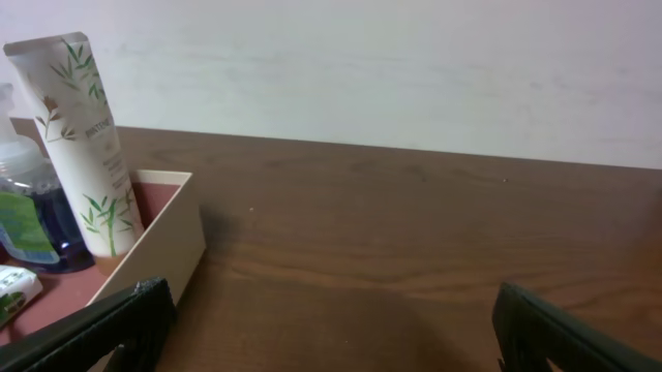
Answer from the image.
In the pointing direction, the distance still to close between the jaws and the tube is 17.6 cm.
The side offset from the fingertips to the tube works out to 18.8 cm to the left.
